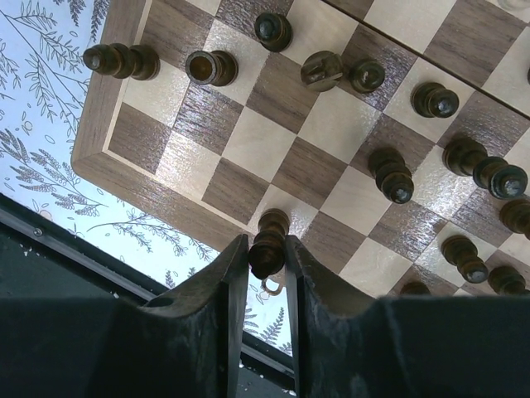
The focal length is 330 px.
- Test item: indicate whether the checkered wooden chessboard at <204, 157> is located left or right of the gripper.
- Left
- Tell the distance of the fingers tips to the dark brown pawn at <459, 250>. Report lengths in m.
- 0.100 m
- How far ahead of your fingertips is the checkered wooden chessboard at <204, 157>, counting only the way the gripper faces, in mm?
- 53 mm
